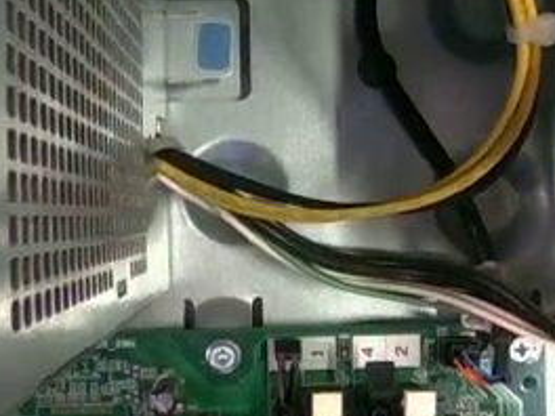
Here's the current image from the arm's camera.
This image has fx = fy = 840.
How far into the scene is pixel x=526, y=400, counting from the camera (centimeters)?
20.4 centimeters

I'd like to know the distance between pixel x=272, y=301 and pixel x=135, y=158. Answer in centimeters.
6.7 centimeters

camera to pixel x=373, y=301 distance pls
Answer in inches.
8.3 inches

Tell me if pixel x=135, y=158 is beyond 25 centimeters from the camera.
no

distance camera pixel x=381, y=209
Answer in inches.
6.6 inches

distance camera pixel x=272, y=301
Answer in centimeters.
21.3 centimeters

